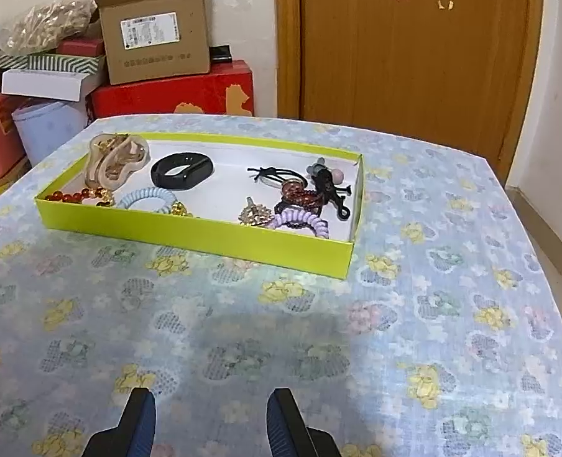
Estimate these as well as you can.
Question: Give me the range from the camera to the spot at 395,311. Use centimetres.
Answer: 25.1

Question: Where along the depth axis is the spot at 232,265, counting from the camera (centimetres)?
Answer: 27.9

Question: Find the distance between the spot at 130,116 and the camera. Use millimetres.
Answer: 559

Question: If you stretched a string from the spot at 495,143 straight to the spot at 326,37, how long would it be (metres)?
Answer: 0.734

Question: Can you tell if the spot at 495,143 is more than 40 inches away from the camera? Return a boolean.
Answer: true

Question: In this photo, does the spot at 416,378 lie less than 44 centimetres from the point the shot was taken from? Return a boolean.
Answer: true

